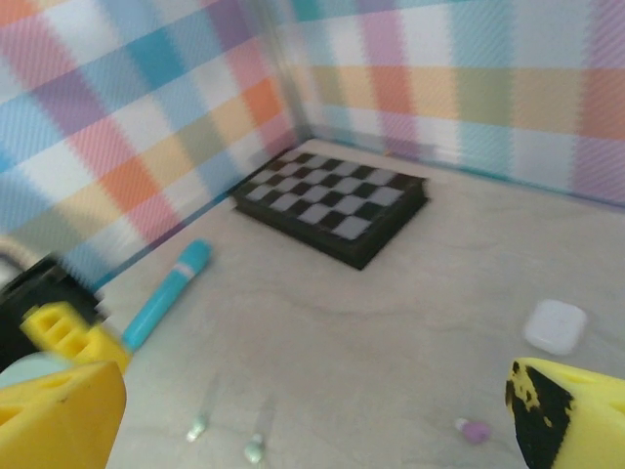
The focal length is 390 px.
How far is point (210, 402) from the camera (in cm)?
46.6
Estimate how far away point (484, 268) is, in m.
0.485
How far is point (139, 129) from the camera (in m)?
0.745
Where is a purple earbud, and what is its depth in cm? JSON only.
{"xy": [477, 431], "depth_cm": 34.2}
